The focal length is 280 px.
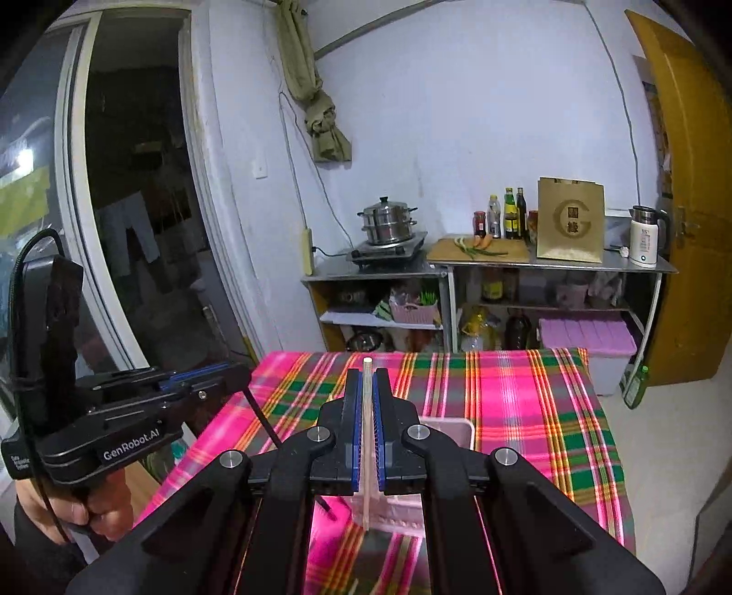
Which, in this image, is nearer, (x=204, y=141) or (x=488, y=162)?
(x=204, y=141)

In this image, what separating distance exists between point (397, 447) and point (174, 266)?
3.18m

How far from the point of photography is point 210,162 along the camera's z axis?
960 millimetres

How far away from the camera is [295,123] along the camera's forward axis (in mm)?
1270

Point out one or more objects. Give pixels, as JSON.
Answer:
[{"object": "light wooden chopstick", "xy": [366, 440]}, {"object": "dark chopstick", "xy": [263, 419]}]

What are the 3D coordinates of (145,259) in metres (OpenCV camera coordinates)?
(-2.154, -0.465, 2.120)

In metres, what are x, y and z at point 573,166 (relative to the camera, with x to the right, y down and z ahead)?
(1.071, -0.722, 1.010)

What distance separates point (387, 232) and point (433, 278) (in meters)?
0.31

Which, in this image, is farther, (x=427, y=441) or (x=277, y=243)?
(x=277, y=243)

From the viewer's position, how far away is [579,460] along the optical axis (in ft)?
0.92

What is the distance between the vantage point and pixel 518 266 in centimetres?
96.3

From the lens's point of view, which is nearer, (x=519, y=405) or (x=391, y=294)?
(x=519, y=405)

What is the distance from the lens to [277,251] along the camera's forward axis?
1276 mm

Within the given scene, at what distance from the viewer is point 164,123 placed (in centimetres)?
174.1

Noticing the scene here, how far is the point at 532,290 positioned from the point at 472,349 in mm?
449

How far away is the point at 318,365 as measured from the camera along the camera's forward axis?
2.192 ft

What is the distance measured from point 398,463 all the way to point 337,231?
171.0cm

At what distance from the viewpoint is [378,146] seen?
142.8 cm
